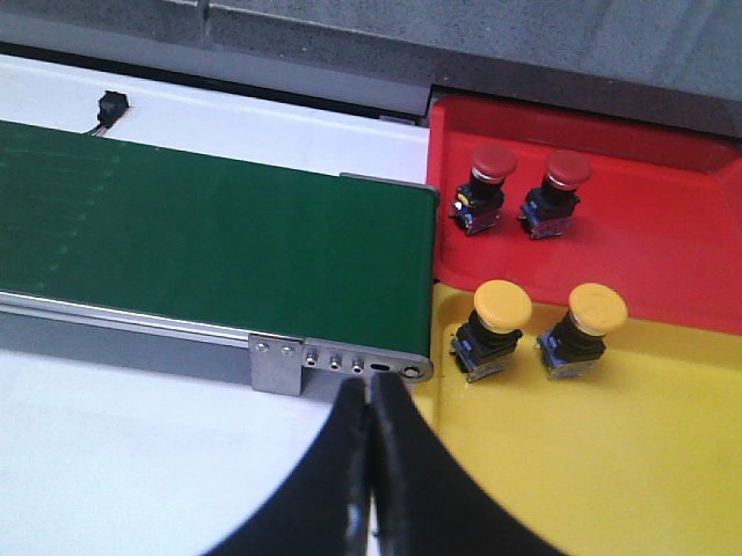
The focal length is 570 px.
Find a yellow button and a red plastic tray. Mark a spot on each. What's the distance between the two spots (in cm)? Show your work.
Yellow button: pixel (503, 306), depth: about 36.1 cm
Red plastic tray: pixel (655, 232), depth: about 53.1 cm
Gap in the image plane: about 18.8 cm
Depth gap = 53.1 - 36.1 = 17.0 cm
Straight-line distance = sqrt(gap in the image plane^2 + depth gap^2) = sqrt(18.8^2 + 17.0^2) = 25.3 cm
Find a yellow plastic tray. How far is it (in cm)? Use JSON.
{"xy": [617, 460], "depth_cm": 38.3}
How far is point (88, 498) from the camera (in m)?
0.34
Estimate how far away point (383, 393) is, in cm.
10.2
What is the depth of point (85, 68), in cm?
60.3
